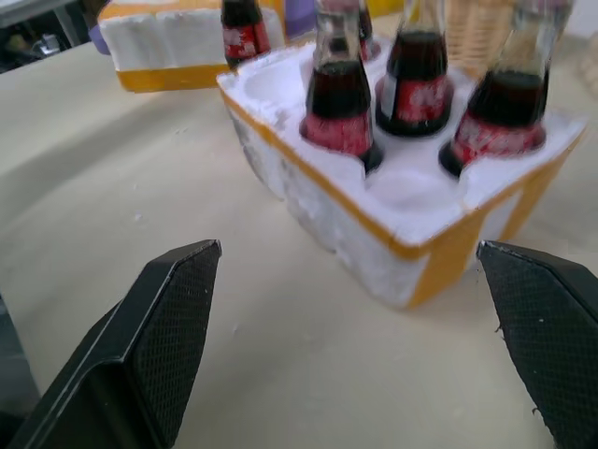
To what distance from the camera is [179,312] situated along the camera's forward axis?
0.239 ft

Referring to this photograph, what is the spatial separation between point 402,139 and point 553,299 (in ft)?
0.822

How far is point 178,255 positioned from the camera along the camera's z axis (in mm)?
83

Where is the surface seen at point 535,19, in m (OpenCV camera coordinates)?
(0.129, -0.111, 0.197)

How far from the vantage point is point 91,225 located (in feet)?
1.239

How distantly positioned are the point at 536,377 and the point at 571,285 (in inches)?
0.83

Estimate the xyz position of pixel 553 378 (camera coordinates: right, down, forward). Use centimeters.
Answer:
(4.9, 2.9, 7.0)

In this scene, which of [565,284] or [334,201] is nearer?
[565,284]

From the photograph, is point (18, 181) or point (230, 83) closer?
point (230, 83)

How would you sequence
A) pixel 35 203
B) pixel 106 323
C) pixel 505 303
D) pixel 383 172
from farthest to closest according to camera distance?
pixel 35 203 → pixel 383 172 → pixel 505 303 → pixel 106 323

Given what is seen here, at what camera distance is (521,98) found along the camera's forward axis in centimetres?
21.8

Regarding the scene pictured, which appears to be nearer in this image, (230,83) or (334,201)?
(334,201)

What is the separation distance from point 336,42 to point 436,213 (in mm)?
121

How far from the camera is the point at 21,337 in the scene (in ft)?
1.001

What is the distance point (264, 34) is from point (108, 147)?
0.793 feet

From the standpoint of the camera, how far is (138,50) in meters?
0.489

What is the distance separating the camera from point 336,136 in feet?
0.850

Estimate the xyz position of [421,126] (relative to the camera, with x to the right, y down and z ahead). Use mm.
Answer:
(101, -78, 295)

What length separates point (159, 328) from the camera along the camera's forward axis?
6.4 cm

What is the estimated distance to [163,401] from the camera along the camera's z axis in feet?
0.211

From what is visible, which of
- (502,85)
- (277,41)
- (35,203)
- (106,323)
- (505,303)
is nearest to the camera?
(106,323)

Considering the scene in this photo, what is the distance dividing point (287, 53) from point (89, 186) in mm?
266

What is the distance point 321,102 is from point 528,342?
204 millimetres
